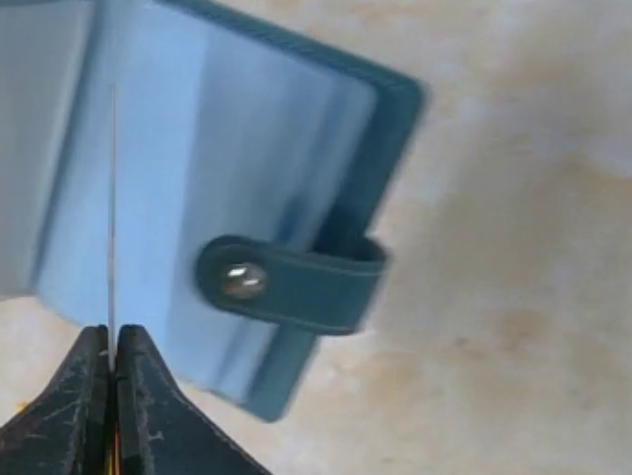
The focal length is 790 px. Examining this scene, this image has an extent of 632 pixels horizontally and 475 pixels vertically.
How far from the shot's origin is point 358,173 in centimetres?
18.0

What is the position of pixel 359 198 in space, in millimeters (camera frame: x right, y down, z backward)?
(9, -8, -181)

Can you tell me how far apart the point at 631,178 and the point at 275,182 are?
11.9cm

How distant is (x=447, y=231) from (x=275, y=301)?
0.121 meters

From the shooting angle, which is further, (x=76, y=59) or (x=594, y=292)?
(x=594, y=292)

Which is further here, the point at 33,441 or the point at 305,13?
the point at 305,13

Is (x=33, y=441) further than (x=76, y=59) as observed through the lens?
No

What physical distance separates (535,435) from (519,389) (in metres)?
0.014

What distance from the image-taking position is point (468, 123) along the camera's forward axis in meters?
0.277

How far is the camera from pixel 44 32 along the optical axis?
0.182 meters

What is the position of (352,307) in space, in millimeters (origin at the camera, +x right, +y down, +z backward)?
(7, 15, -172)

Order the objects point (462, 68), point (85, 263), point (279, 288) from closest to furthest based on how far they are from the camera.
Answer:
point (279, 288)
point (85, 263)
point (462, 68)

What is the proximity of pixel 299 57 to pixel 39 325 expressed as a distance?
0.260 m

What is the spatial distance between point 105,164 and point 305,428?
0.465 ft

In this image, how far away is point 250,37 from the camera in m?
0.180

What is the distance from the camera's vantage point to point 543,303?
261 mm

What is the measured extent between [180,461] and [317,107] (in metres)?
0.111

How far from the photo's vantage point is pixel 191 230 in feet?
0.642

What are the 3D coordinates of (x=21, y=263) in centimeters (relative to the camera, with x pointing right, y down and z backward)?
(-8.4, 0.7, -21.6)

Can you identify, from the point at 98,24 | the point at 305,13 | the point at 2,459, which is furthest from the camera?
the point at 305,13

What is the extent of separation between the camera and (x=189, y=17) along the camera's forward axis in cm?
18.1

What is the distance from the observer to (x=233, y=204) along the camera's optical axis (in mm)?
187

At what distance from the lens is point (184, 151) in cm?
19.1
